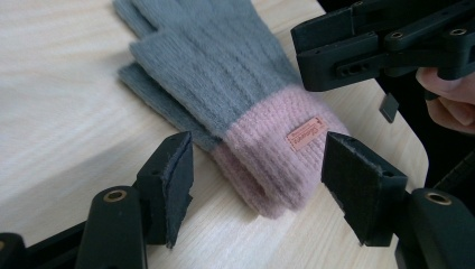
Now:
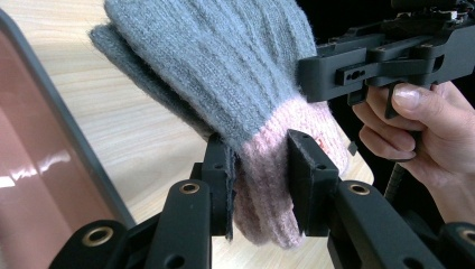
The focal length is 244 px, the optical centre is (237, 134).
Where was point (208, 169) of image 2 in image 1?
on the gripper
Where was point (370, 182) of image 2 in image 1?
[422, 171]
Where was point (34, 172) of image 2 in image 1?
out of view
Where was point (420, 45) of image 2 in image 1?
moved
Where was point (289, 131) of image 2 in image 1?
moved
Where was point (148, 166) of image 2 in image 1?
out of view
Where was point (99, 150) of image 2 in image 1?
out of view
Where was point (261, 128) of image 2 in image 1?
moved
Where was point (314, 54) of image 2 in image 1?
moved
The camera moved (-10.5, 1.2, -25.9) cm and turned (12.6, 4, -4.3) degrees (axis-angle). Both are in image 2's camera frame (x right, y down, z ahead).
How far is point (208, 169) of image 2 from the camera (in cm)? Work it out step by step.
Match in image 1: it moves with the camera, so can't triangulate
Depth ≈ 7.2 cm
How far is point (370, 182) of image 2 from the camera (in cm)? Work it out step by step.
Match in image 1: (422, 171)
Lens distortion: small
Without the rotation = (422, 171) rotated by (-12.6, -4, 4.3) degrees = (402, 239)
Parallax in y = 239 - 182 = 57 px
Pixels from centre = 239 - 134 = 105 px
Depth = (focal length · move down - pixels from centre · move ahead) / parallax = (244 · 1.2 - 105 · (-25.9)) / 57 = (292.8 - (-2719.5)) / 57 = 3012.3 / 57 = 52.8 cm
